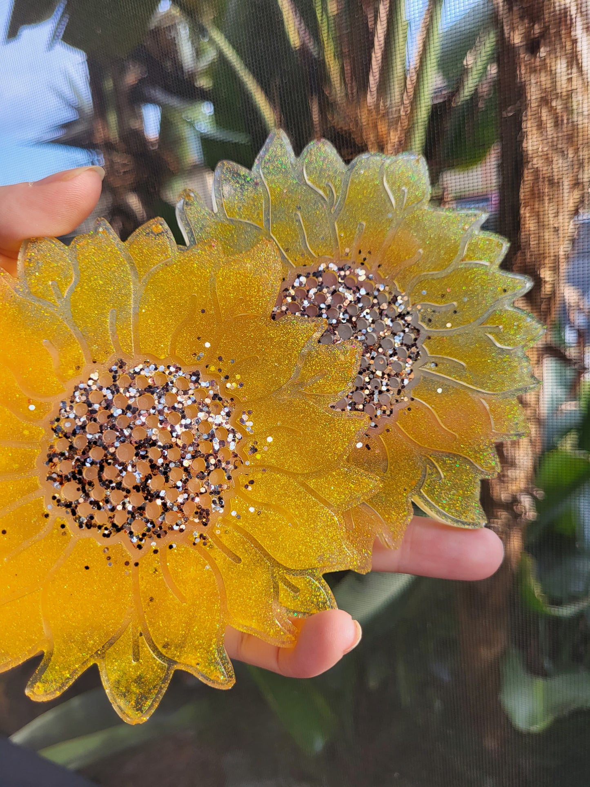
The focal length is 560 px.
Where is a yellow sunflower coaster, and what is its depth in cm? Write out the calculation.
Pixel: (396, 317)
Endpoints: (279, 131), (484, 522)
Size in the image = sqrt((484 - 279)^2 + (522 - 131)^2) = 441 px
Physical size ≈ 10.0 cm
Distance from the camera = focal length * physical size / size in the image = 560 * 10.0 / 441 = 12.7 cm
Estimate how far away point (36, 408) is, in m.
0.102
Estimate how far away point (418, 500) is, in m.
0.130
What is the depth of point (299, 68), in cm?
15.2
